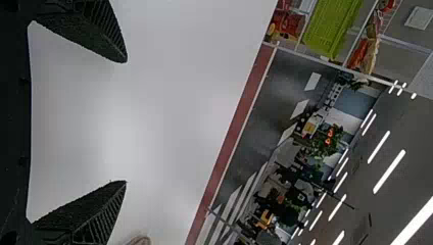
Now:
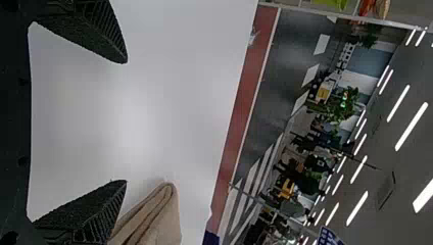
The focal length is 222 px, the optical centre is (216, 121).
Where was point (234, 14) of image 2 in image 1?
[234, 64]
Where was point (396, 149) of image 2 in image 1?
[374, 192]
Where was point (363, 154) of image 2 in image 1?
[342, 193]
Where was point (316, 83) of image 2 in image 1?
[304, 117]
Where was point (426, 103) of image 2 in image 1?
[404, 151]
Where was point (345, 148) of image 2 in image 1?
[326, 184]
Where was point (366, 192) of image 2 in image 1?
[342, 232]
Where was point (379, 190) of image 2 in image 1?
[355, 231]
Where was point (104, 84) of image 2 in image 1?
[104, 127]
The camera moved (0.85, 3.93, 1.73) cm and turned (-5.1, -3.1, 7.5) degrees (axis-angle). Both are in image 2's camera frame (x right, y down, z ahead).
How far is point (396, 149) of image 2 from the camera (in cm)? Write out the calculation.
In image 1: (374, 192)
Lens distortion: small
Without the rotation = (374, 192) rotated by (5.1, 3.1, -7.5) degrees = (396, 151)
Parallax in y = 151 - 149 = 2 px, too small to triangulate
Depth ~ 502.1 cm
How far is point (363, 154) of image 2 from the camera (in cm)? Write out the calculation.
In image 1: (342, 193)
Lens distortion: small
Without the rotation = (342, 193) rotated by (5.1, 3.1, -7.5) degrees = (363, 156)
Parallax in y = 156 - 154 = 2 px, too small to triangulate
Depth ~ 720.7 cm
